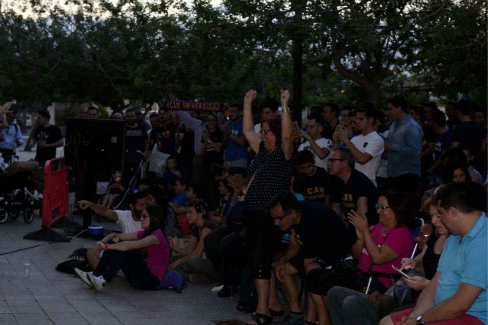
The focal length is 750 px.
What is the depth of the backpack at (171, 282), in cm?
860.9
